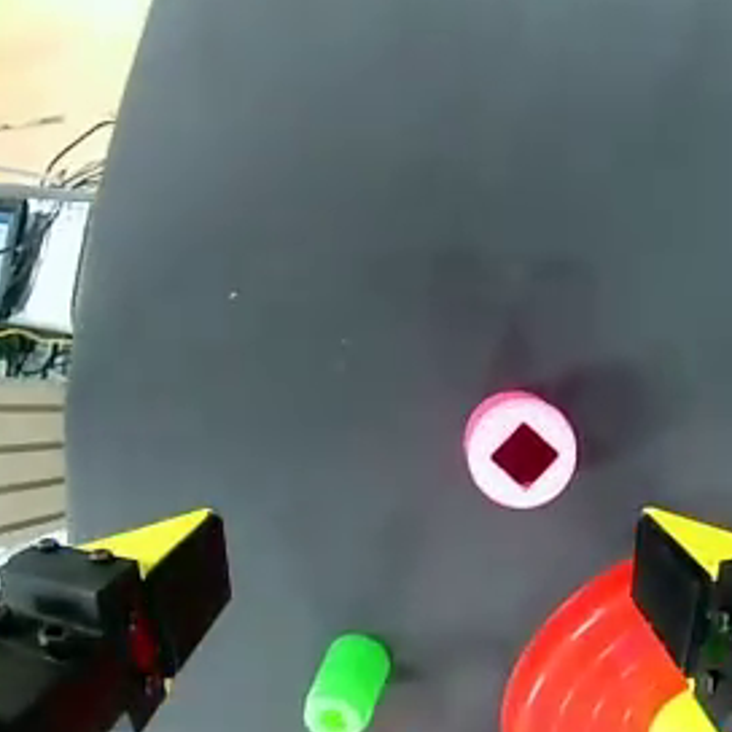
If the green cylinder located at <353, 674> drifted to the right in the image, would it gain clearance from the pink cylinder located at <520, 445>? no
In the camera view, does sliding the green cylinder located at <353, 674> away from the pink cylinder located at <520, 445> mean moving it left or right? left
